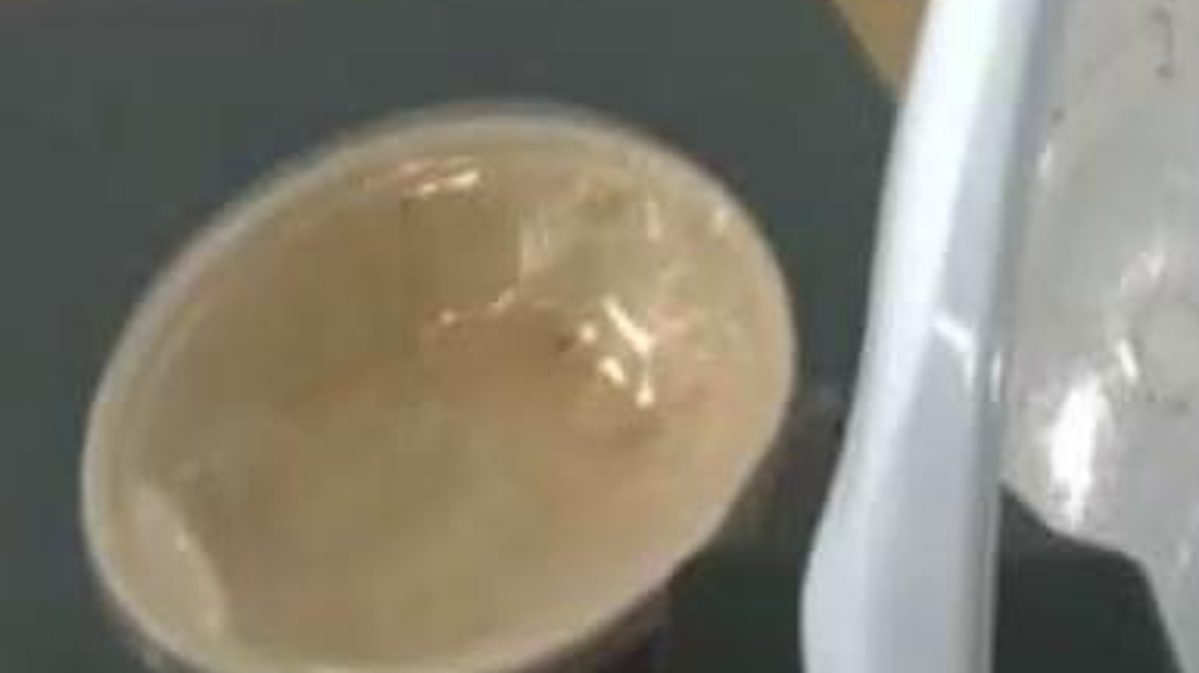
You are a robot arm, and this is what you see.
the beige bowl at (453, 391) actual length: 21.5 cm
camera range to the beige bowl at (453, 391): 48.6 cm
